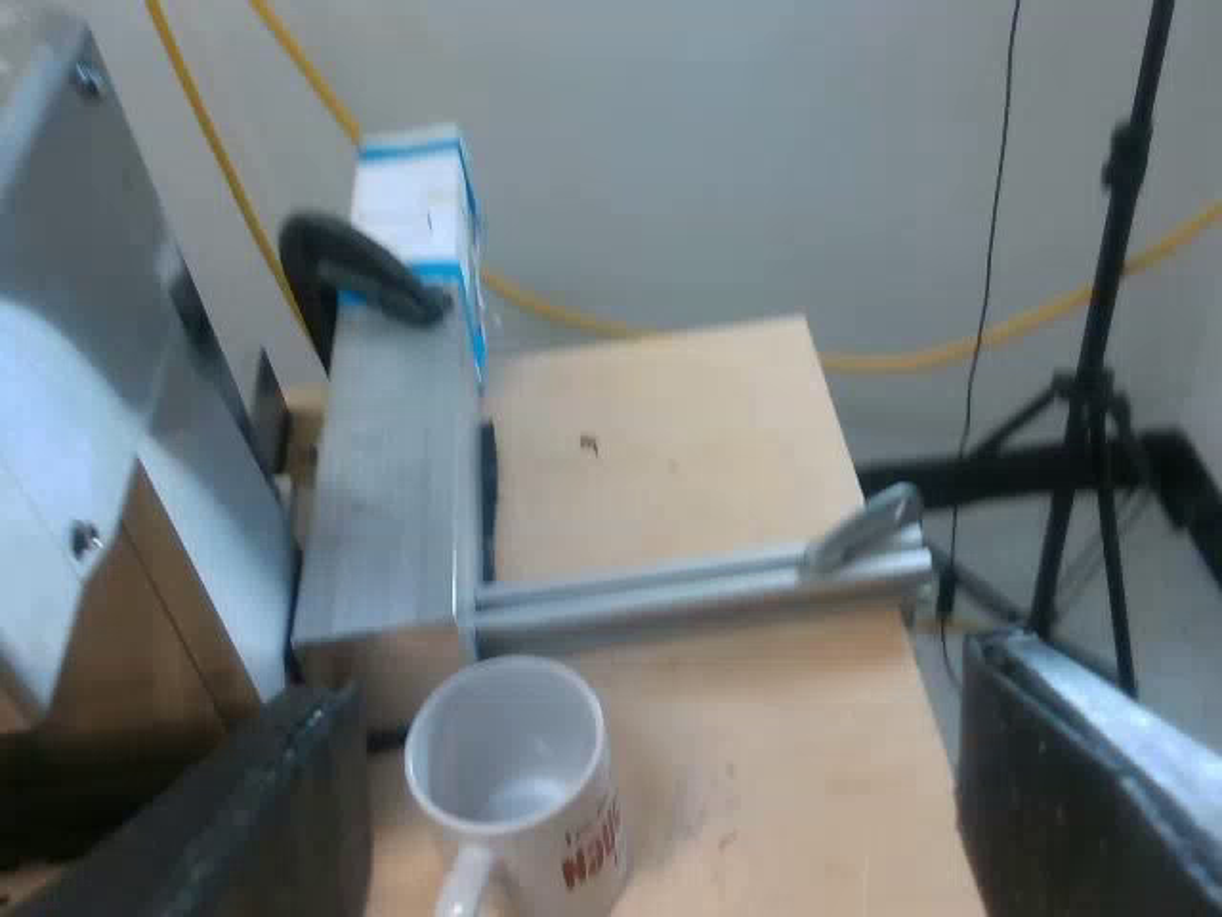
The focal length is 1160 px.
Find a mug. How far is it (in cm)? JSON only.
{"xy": [506, 759], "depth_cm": 52.0}
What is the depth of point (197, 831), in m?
0.082
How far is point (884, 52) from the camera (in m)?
1.175
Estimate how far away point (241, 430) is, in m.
0.539
